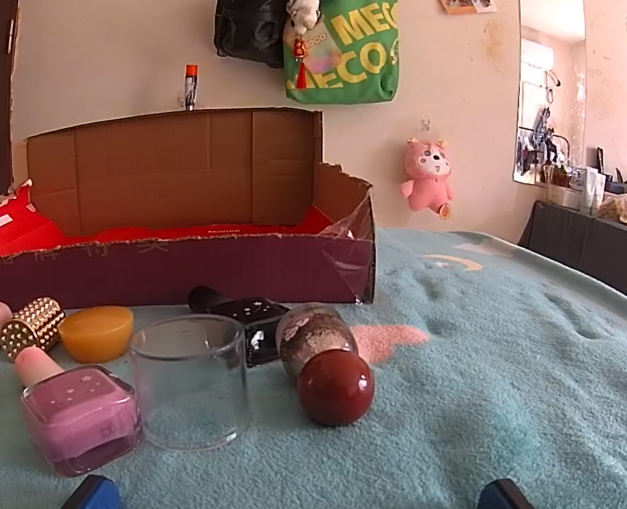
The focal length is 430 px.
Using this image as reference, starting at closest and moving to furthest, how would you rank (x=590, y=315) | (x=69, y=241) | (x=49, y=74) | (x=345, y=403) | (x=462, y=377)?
(x=345, y=403), (x=462, y=377), (x=590, y=315), (x=69, y=241), (x=49, y=74)

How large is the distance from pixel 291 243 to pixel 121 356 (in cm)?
10.8

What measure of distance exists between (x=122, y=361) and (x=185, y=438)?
7.3 cm

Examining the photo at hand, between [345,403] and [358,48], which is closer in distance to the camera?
[345,403]

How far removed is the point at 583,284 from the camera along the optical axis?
0.34m

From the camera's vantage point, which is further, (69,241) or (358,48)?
(358,48)

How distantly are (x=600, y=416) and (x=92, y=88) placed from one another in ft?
5.03

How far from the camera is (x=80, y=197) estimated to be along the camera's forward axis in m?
0.46

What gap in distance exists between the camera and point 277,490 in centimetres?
10.3

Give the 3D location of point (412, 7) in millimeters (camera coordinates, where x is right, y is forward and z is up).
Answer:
(322, 1240, 846)

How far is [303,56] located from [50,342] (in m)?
1.11

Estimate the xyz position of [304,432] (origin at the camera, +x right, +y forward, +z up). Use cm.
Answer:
(-0.3, 13.2, -5.8)

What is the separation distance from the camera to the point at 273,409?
14.6cm

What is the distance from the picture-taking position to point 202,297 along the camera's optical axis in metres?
0.23

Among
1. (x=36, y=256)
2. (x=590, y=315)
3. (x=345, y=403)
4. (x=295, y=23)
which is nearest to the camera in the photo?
(x=345, y=403)

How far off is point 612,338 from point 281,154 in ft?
1.24

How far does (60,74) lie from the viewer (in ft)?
4.00

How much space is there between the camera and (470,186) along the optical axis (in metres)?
1.38

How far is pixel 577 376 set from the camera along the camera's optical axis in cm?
17.6

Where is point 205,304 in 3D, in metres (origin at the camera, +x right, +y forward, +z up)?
(-0.056, 0.219, -0.025)

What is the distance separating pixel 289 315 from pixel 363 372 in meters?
0.05

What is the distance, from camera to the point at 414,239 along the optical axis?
0.51 m

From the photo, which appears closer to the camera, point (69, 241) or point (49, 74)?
point (69, 241)
